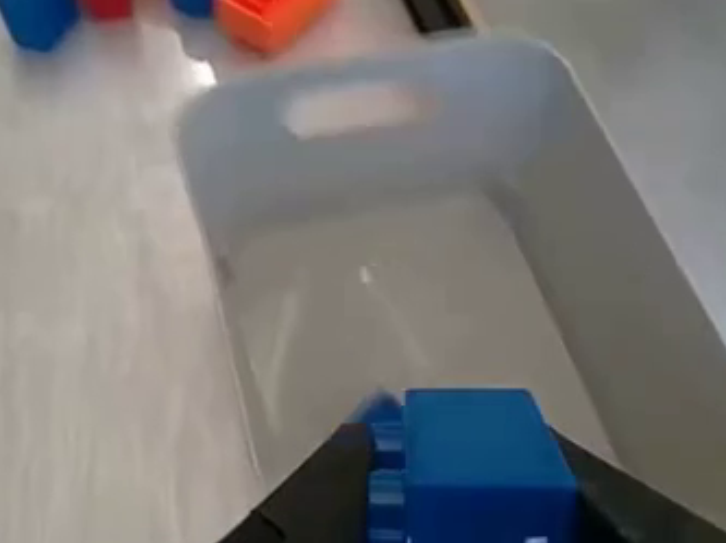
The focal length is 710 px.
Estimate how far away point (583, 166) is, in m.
0.24
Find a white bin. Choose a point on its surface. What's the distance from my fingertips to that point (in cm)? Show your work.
Where the fingertips would meet: pixel (435, 465), depth ≈ 10.9 cm
White bin: pixel (437, 245), depth ≈ 30.0 cm
Ahead = object depth - fingertip depth = 30.0 - 10.9 = 19.1 cm
Right of the fingertips ≈ 1.9 cm
Down from the fingertips ≈ -6.0 cm
Total distance = sqrt(ahead^2 + right^2 + down^2) = sqrt(19.1^2 + 1.9^2 + (-6.0)^2) = 20.1 cm
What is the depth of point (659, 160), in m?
1.40
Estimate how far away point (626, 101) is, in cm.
146.8
